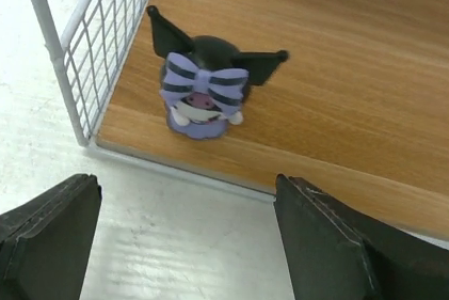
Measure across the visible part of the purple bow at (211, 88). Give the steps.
Actual size ≈ 2.9 cm
Edges: (164, 77), (242, 95)
Apparent size = √((242 - 164)² + (95 - 77)²) = 80 px
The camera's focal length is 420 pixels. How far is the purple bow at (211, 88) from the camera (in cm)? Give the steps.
Distance from the camera = focal length · actual size / apparent size = 420 · 2.9 / 80 = 15.2 cm
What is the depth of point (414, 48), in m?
0.24
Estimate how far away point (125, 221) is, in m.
0.19
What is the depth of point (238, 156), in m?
0.20
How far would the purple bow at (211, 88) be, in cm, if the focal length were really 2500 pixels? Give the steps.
Distance from the camera = focal length · actual size / apparent size = 2500 · 2.9 / 80 = 90.6 cm
